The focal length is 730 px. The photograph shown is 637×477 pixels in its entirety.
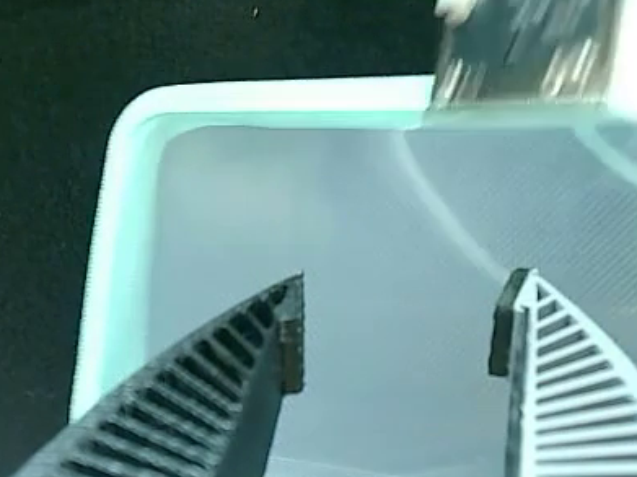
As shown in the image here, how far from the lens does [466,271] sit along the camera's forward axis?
229 mm

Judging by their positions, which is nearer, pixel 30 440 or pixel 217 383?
pixel 217 383

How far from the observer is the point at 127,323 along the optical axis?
269 mm

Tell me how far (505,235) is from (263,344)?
4.92 inches

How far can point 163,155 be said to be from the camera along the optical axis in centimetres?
27.5

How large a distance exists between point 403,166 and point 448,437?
0.281ft

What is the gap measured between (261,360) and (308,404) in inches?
5.36

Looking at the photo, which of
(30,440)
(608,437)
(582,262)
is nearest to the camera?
(608,437)

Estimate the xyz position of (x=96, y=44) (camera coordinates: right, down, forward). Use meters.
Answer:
(-0.086, -0.076, 0.290)

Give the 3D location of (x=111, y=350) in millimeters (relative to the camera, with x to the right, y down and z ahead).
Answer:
(-71, 38, 265)

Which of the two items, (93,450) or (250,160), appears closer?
(93,450)

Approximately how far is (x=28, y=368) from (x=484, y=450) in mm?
175

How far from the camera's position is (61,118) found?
295 millimetres

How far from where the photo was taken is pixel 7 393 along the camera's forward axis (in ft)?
0.978

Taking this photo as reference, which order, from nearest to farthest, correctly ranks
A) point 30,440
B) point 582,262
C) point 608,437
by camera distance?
point 608,437 → point 582,262 → point 30,440

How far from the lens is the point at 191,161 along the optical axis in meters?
0.270

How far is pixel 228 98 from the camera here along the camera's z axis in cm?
25.3

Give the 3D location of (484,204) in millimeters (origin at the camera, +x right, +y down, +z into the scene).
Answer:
(52, -11, 227)

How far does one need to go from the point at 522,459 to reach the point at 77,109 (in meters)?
0.248

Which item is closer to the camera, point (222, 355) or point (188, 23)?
point (222, 355)

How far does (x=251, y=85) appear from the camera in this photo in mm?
250

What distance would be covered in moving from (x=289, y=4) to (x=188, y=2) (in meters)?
0.042

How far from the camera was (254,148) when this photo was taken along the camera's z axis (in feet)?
0.852
